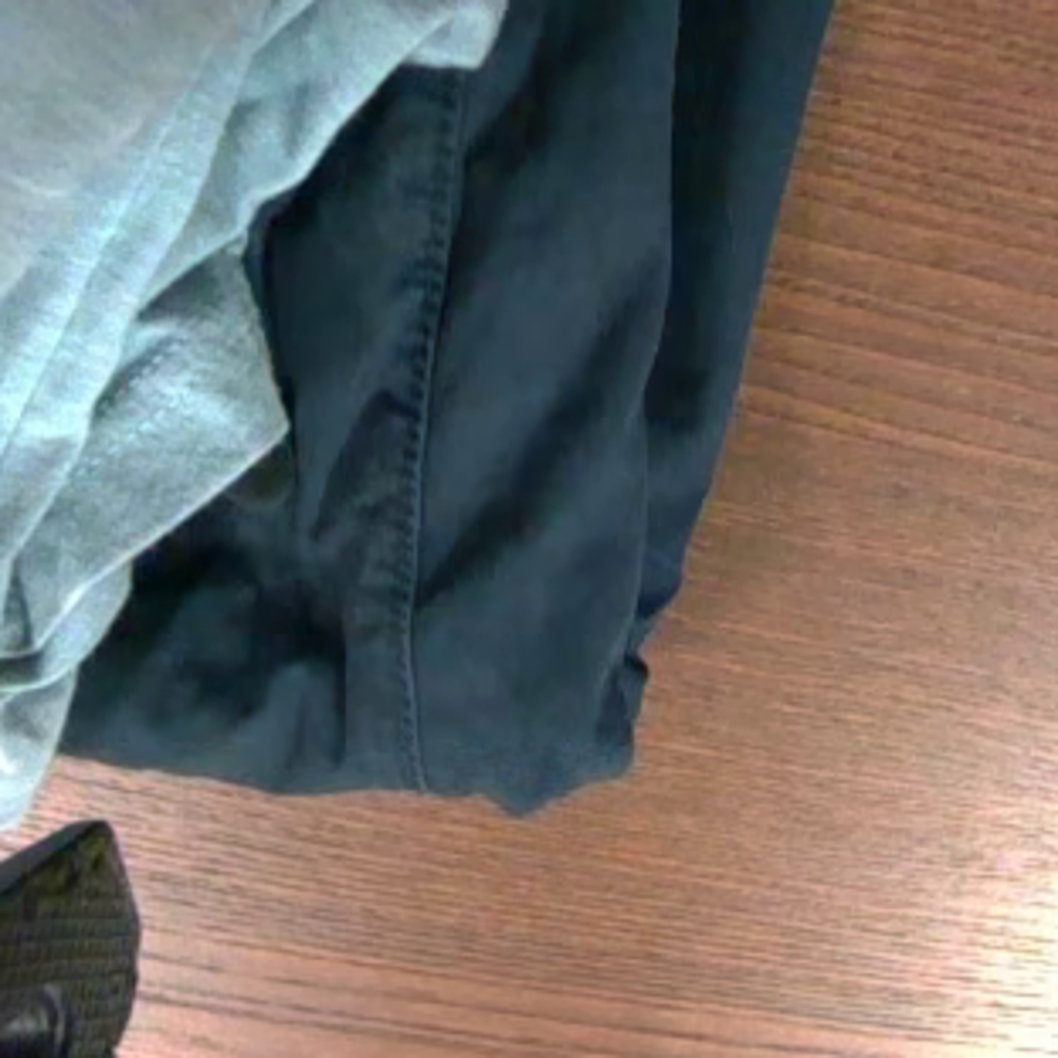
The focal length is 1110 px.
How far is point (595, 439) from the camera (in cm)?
18.0
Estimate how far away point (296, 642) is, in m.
0.194
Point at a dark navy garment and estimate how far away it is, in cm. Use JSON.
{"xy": [381, 632], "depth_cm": 18.3}
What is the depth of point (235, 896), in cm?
24.9
